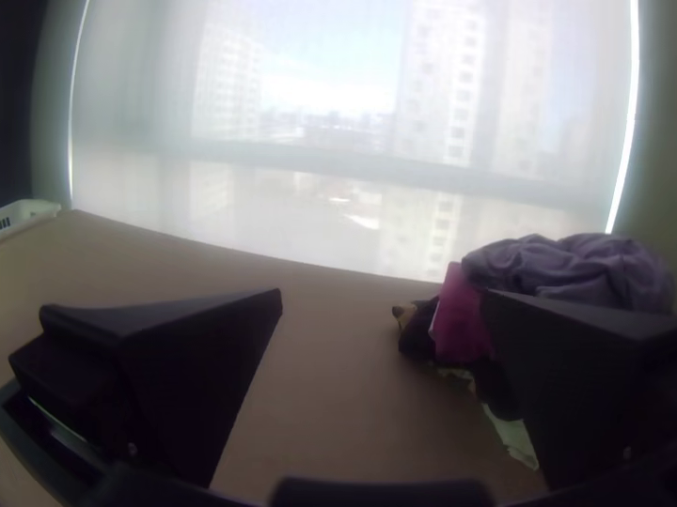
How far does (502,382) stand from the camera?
0.276m

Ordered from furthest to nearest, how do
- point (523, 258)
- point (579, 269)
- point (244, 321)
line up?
point (523, 258), point (579, 269), point (244, 321)

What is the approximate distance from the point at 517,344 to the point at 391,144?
677mm

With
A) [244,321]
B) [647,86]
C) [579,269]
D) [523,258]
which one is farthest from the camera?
[647,86]

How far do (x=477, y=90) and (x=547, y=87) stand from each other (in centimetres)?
17.9

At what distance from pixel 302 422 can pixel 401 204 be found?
0.566 m

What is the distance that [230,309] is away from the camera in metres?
0.079

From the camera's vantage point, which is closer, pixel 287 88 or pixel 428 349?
pixel 428 349

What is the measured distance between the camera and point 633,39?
42.0 centimetres

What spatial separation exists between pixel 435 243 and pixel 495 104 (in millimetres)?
361

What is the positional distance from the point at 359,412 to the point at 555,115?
28.63 inches

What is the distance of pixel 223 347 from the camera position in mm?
76

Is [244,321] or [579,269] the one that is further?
[579,269]

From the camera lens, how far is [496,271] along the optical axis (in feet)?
1.071

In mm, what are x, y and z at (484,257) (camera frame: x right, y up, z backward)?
(171, -8, -355)

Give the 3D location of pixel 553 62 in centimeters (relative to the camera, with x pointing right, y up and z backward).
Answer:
(48.7, 43.6, -52.5)

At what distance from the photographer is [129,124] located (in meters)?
0.834

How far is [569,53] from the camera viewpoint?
0.502m

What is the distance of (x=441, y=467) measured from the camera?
238 mm

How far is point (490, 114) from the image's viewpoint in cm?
61.4

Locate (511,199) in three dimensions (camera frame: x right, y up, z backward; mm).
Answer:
(403, 121, -674)

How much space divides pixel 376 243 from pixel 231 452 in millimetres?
617
